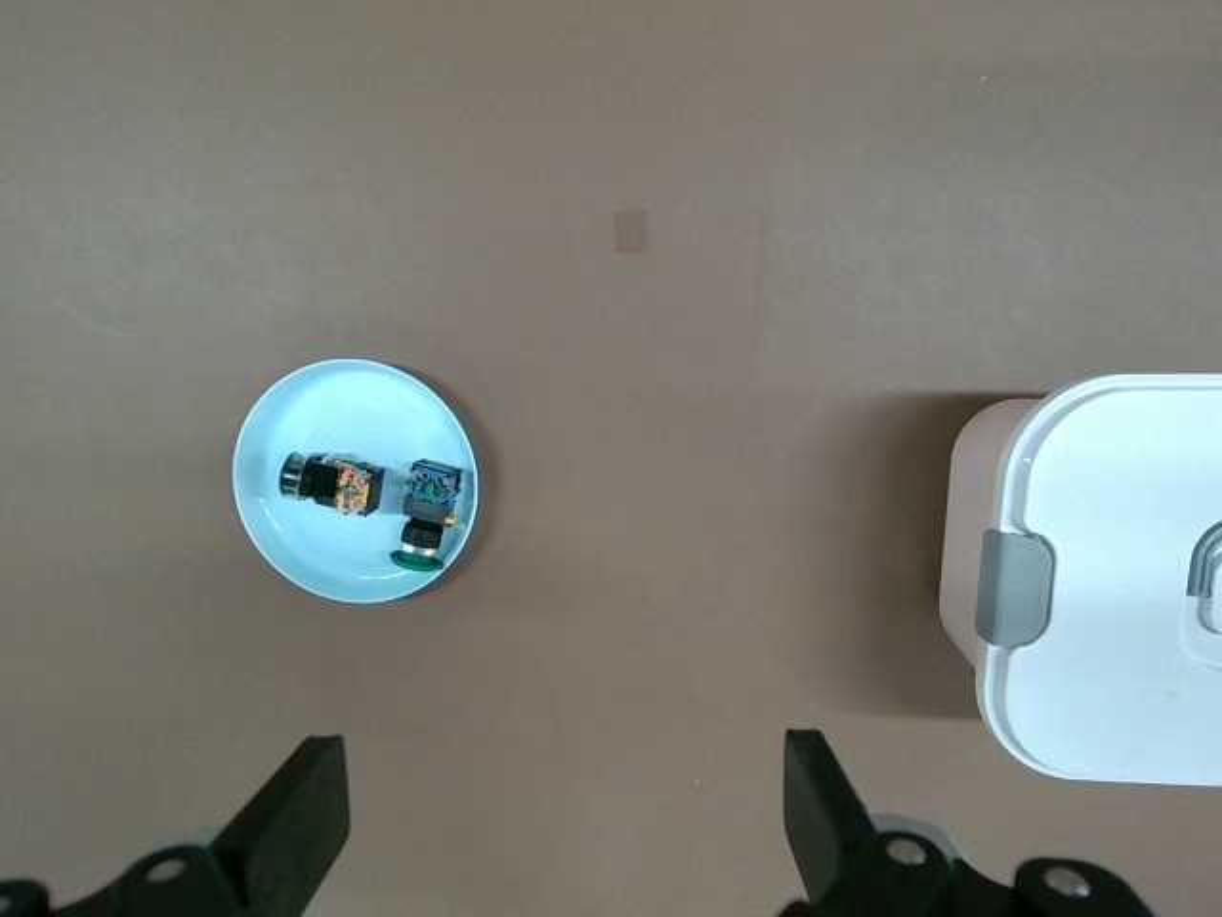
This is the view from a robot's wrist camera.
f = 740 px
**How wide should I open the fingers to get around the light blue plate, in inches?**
7.3 inches

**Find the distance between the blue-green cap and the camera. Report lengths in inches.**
21.2 inches

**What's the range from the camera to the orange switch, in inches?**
21.1 inches

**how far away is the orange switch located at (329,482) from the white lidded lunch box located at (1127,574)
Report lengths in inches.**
20.1 inches

